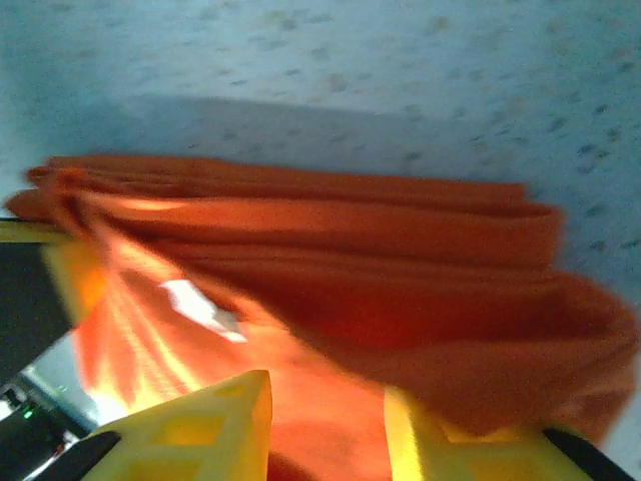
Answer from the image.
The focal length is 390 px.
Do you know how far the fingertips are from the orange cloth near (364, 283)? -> 3 centimetres
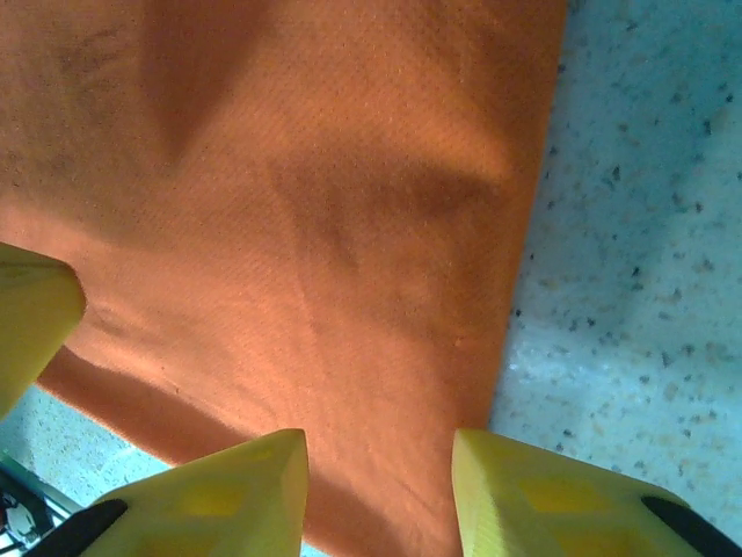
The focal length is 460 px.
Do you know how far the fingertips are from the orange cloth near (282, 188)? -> 8 centimetres
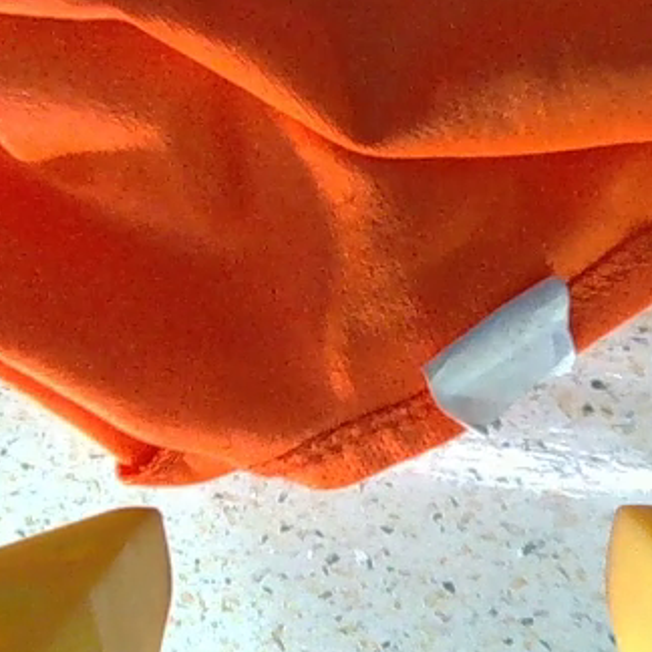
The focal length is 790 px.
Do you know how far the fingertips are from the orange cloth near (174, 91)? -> 7 centimetres
